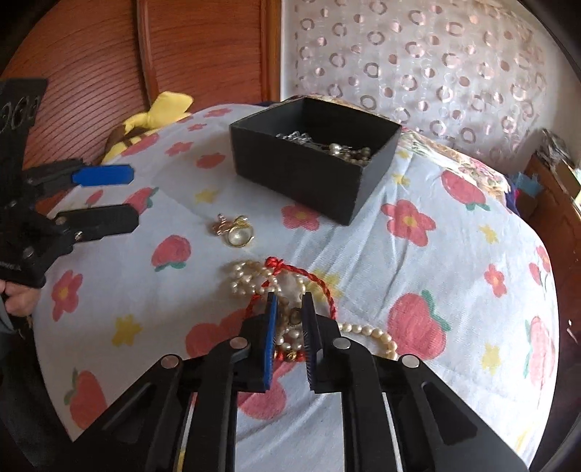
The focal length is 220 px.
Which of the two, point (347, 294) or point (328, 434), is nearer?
point (328, 434)

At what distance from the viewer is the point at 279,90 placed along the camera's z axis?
75.09 inches

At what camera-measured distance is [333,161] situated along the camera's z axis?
0.460ft

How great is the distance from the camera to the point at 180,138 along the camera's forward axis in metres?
0.292

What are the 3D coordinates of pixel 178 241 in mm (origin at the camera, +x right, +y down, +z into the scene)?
(-89, -3, 164)

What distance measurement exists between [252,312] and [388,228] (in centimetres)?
12.6

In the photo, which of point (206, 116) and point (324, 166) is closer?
point (324, 166)

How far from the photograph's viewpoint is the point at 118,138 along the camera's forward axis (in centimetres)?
45.1

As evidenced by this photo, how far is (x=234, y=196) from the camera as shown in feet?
0.649

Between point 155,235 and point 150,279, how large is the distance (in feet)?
0.148

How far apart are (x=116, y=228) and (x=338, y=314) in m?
0.141

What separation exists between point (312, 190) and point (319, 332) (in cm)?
11.4

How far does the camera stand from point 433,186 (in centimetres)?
21.8

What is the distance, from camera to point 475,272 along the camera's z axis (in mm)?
145

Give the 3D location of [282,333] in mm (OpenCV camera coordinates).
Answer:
(-4, 50, 119)

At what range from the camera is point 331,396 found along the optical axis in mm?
99

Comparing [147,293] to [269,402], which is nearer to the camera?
[269,402]

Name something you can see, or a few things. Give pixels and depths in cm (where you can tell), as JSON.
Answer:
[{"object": "yellow plush toy", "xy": [156, 116], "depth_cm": 50.8}, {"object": "wooden wall panel", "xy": [90, 73]}, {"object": "charm", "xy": [234, 232], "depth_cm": 16.9}, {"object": "black open box", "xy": [312, 163], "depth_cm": 15.2}]
